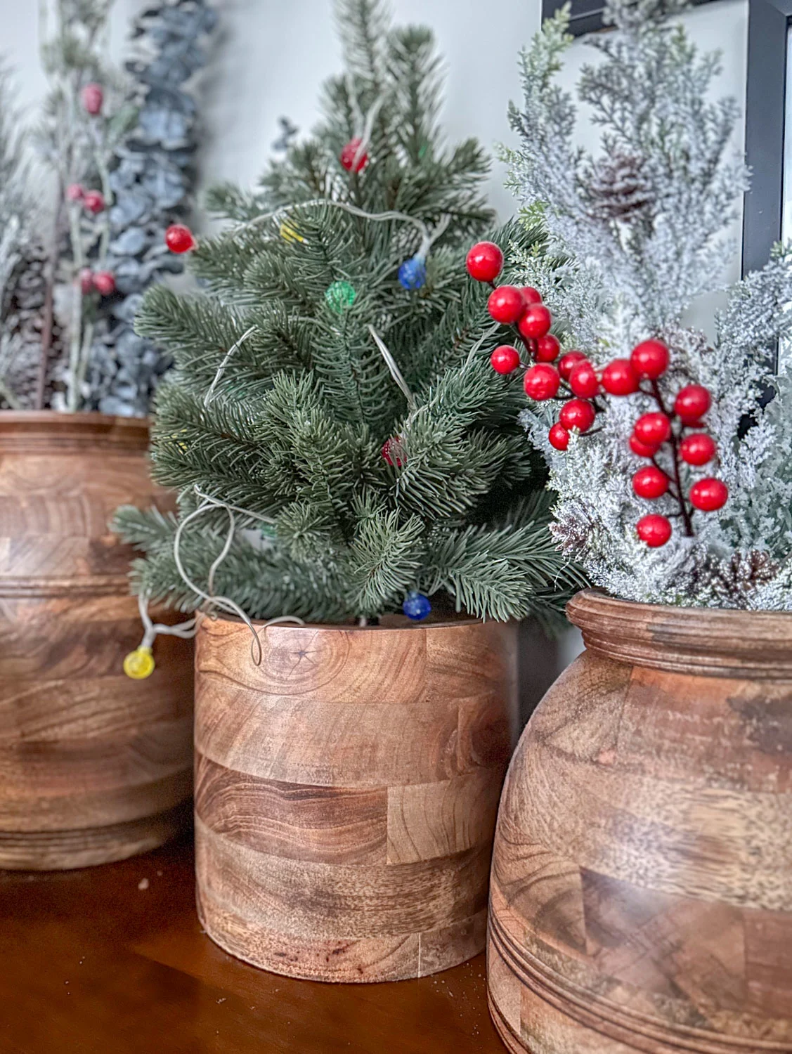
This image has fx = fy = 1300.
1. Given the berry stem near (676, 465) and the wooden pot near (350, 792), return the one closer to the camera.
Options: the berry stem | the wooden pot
the berry stem
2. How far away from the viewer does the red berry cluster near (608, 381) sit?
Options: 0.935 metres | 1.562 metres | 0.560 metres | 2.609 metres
0.560 metres
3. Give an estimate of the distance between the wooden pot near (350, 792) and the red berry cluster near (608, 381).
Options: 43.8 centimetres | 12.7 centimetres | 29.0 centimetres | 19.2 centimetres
29.0 centimetres
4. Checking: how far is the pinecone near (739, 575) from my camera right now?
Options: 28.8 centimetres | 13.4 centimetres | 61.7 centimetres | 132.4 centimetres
61.7 centimetres
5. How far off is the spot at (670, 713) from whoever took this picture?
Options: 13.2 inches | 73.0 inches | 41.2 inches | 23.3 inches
23.3 inches
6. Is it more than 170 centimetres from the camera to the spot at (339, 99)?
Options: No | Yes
No
